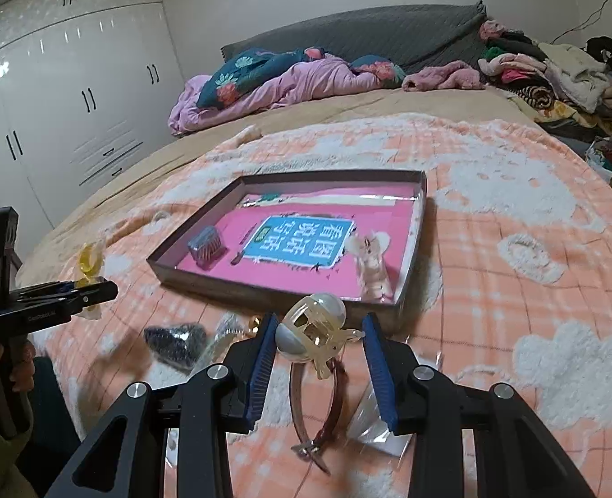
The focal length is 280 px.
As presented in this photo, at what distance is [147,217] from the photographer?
0.499 metres

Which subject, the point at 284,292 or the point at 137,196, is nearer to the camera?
the point at 284,292

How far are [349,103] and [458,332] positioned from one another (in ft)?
3.814

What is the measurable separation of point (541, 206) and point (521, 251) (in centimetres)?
11.4

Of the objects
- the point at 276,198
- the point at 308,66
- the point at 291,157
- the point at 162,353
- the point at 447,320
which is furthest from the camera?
the point at 308,66

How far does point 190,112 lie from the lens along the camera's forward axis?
1.482 meters

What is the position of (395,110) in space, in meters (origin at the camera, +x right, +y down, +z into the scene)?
(0.298, -0.469, 0.817)

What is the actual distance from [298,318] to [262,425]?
0.118 meters

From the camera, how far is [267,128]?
3.252ft

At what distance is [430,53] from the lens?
4.577 ft

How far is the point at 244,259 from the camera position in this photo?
0.321m

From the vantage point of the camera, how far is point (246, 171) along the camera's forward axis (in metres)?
0.562

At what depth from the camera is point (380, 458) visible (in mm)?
130

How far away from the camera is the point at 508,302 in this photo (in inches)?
7.19

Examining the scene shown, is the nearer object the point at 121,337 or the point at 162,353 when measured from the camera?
the point at 162,353

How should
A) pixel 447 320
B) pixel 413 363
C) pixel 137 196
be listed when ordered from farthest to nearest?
pixel 137 196, pixel 447 320, pixel 413 363

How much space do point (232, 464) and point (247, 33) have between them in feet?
9.103

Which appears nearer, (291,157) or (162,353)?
(162,353)

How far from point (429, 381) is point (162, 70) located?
10.554 ft

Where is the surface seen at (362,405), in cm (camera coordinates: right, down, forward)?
(3.4, 9.9, 15.2)

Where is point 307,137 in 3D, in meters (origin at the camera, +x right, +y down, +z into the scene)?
(0.002, -0.299, 0.702)

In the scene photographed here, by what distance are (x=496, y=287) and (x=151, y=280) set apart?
40.5 cm

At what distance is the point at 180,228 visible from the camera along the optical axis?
0.358 metres
